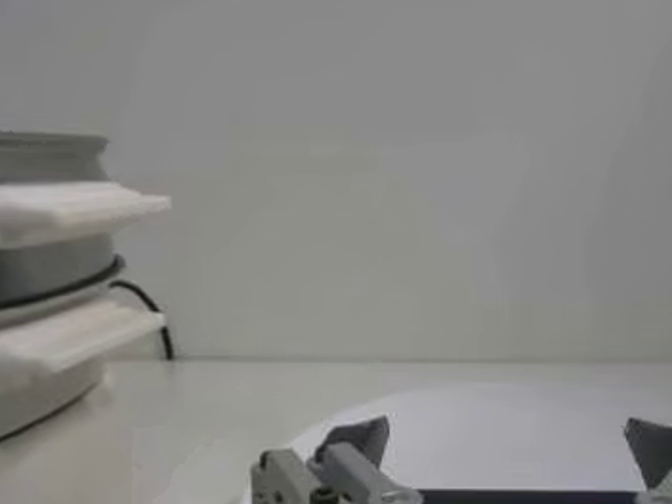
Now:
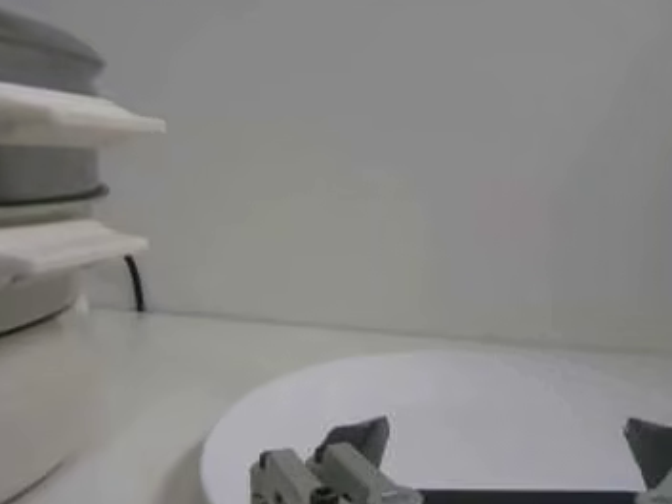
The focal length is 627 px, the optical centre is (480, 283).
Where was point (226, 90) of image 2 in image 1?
[235, 136]
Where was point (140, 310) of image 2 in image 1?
[169, 358]
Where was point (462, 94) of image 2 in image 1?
[469, 118]
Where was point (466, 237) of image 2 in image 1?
[485, 261]
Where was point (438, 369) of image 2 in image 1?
[465, 404]
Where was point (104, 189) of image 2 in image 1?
[119, 263]
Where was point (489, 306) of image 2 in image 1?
[513, 327]
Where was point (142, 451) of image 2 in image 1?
out of view
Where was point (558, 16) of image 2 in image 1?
[559, 31]
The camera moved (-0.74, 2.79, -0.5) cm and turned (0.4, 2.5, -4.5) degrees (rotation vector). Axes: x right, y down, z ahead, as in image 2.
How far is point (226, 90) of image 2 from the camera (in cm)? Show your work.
In image 1: (235, 136)
Lens distortion: small
Corrected for the turn = (235, 136) rotated by (-0.4, -2.5, 4.5) degrees = (216, 118)
Parallax in y = 118 - 90 = 28 px
Pixels from centre = 118 - 283 = -165 px
Depth = (focal length · move down - pixels from centre · move ahead) / parallax = (627 · 2.79 - (-165) · (-0.5)) / 28 = (1749.33 - 82.5) / 28 = 1666.83 / 28 = 59.5 cm
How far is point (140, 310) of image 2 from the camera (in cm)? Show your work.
In image 1: (169, 358)
Lens distortion: small
Corrected for the turn = (169, 358) rotated by (-0.4, -2.5, 4.5) degrees = (129, 338)
Parallax in y = 338 - 310 = 28 px
Pixels from centre = 338 - 283 = 55 px
Depth = (focal length · move down - pixels from centre · move ahead) / parallax = (627 · 2.79 - 55 · (-0.5)) / 28 = (1749.33 - (-27.5)) / 28 = 1776.83 / 28 = 63.5 cm
